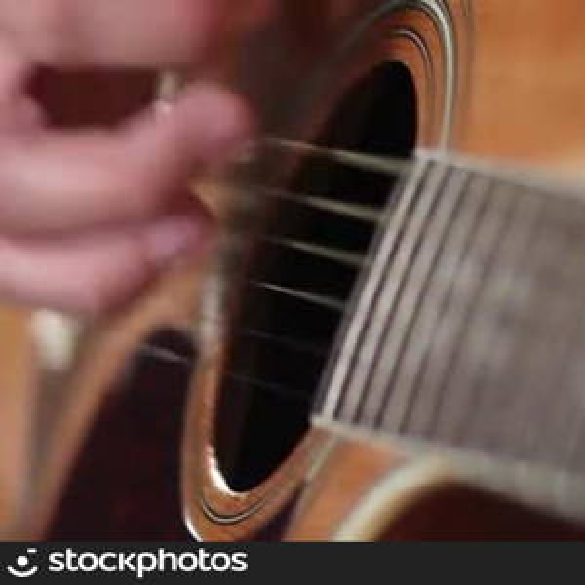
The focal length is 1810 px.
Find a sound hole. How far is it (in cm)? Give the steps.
Position in the image: (326, 281)
Edges: (229, 484), (392, 63)
Apparent size = sqrt((392 - 229)**2 + (484 - 63)**2) = 451 px
Actual size ~ 9.6 cm
Depth = focal length * actual size / apparent size = 1810 * 9.6 / 451 = 38.5 cm
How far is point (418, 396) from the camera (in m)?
0.344
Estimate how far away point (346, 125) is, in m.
0.389
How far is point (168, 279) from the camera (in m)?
0.384
